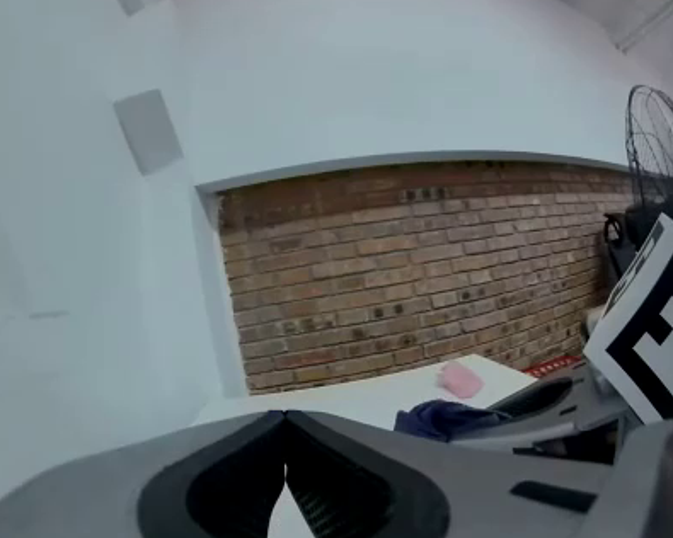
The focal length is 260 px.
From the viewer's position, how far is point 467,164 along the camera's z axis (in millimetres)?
1058

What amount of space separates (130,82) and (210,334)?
0.760 meters

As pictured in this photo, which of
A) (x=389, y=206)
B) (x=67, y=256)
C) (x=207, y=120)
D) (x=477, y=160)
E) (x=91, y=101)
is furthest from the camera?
(x=477, y=160)

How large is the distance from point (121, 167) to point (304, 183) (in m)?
0.605

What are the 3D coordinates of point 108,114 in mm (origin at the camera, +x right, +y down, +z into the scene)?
(-572, -430, 458)

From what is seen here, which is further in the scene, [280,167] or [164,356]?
[280,167]

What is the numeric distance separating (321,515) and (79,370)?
48.0 cm

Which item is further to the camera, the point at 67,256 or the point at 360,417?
the point at 360,417

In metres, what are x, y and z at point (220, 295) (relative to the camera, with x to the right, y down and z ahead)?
(-0.382, 0.086, 0.788)

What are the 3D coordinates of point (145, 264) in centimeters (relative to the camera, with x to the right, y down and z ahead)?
(-51.9, -2.0, 58.3)

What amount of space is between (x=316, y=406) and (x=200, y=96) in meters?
1.029

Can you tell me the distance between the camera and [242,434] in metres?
0.075

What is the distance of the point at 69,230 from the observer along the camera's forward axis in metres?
0.316

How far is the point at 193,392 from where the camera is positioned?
23.61 inches

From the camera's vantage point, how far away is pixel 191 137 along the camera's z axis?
0.704 m

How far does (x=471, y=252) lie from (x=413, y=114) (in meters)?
0.566

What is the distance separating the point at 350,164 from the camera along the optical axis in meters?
0.857

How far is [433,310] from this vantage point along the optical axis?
38.26 inches

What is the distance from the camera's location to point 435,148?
0.861 m

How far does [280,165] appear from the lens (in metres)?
0.760

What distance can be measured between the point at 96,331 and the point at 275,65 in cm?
98.5

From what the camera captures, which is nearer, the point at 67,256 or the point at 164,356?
the point at 67,256

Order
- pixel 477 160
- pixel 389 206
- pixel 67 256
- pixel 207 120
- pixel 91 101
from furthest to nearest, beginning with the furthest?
pixel 477 160, pixel 389 206, pixel 207 120, pixel 91 101, pixel 67 256
